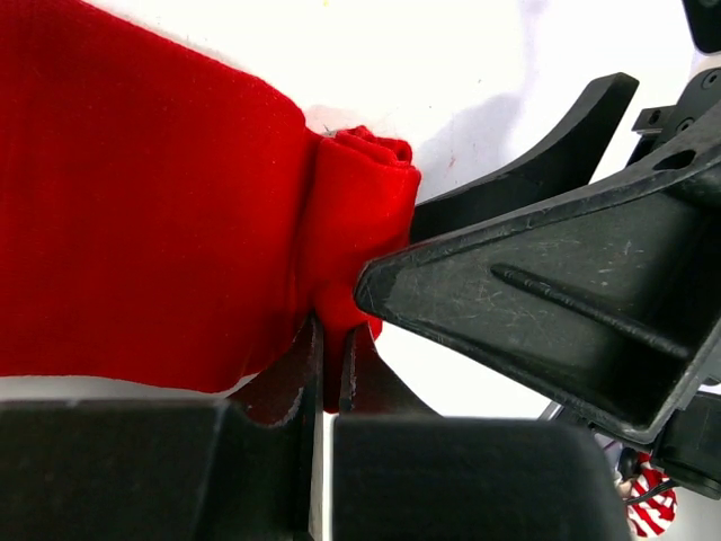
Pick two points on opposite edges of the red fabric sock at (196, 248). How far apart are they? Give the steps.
Physical size ≈ 9.1 cm
Endpoints: (185, 387), (212, 60)
Size in pixels = √((212 - 185)² + (387 - 60)²) = 328 px
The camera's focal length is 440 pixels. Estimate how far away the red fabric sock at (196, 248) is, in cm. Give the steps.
Depth = focal length × physical size / size in pixels = 440 × 9.1 / 328 = 12.2 cm
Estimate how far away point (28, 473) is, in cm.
3.1
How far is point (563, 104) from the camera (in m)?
0.280
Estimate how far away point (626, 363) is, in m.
0.116
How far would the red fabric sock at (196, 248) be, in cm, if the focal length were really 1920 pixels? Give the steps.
Depth = focal length × physical size / size in pixels = 1920 × 9.1 / 328 = 53.3 cm
